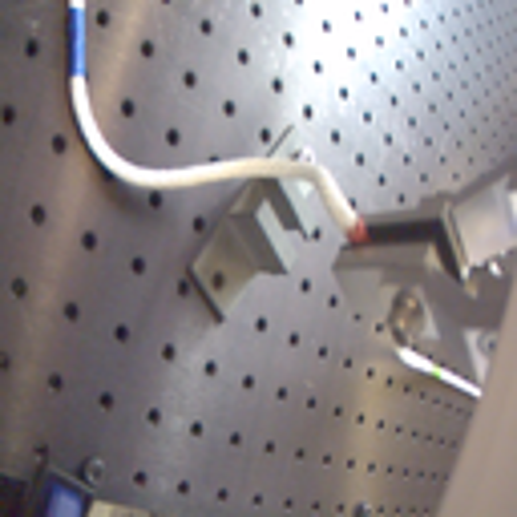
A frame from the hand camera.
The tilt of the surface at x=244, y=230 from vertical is 1°.
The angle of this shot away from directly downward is 35°.
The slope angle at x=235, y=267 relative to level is 1°.
